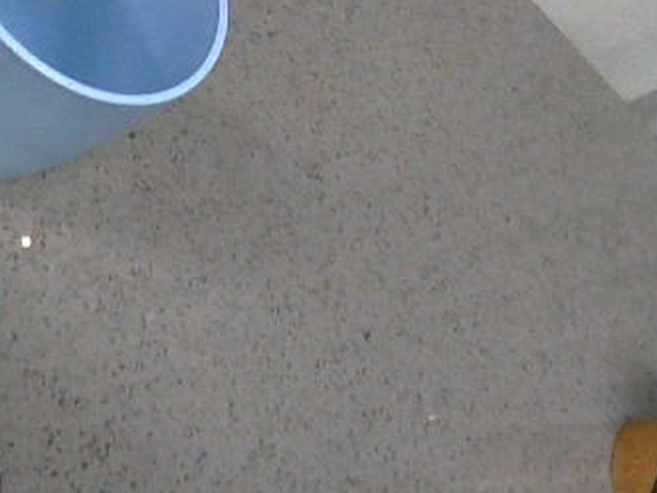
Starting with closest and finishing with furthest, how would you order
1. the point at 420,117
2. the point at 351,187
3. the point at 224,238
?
the point at 224,238
the point at 351,187
the point at 420,117

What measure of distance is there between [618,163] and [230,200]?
0.372 m

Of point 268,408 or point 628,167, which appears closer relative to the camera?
point 268,408

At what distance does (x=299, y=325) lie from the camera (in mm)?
352

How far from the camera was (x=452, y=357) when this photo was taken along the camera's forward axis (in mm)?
419

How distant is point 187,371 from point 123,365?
28 millimetres

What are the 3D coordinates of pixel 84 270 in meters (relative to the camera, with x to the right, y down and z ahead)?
(-0.090, 0.009, 0.286)

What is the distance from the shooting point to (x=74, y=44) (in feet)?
0.876

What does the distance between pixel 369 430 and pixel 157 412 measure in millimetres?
114

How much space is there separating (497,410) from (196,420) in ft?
0.643

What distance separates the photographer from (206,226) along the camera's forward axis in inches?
13.04

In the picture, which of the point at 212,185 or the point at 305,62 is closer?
the point at 212,185

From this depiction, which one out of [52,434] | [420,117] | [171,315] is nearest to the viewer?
[52,434]

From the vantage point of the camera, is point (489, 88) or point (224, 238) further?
point (489, 88)

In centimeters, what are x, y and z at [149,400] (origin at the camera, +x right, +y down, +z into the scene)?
(-6.8, 5.8, 29.0)

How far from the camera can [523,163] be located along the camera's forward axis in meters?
0.520

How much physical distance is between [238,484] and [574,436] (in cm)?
25.1

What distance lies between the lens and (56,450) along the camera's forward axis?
0.259 m

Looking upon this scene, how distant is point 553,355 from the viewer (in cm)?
48.6

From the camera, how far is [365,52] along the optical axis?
0.436 meters

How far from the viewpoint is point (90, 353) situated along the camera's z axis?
0.914 feet

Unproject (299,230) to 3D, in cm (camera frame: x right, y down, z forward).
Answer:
(-1.4, -0.7, 36.7)

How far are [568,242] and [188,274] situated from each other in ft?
0.993
